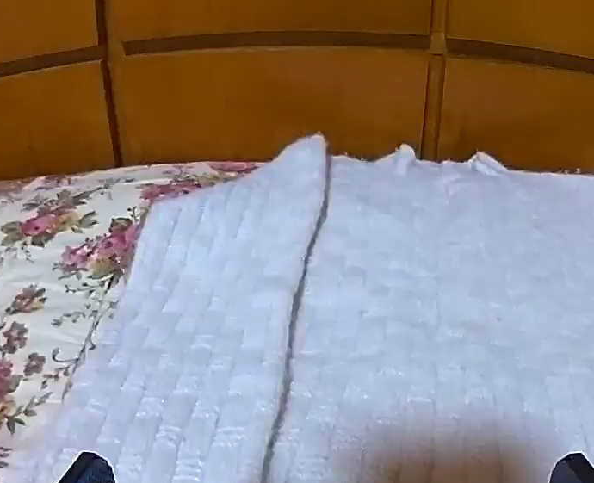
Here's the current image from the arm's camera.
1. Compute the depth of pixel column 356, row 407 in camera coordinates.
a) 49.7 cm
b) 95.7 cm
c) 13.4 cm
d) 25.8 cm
d)
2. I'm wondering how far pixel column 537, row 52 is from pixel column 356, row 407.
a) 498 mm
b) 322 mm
a)
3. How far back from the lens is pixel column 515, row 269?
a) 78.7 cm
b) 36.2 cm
b)
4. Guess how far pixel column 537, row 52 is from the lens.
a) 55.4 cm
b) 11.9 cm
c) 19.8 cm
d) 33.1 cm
a)
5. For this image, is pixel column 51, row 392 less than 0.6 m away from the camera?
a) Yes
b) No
a)
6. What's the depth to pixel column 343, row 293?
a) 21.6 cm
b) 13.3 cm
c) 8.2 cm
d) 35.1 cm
d)
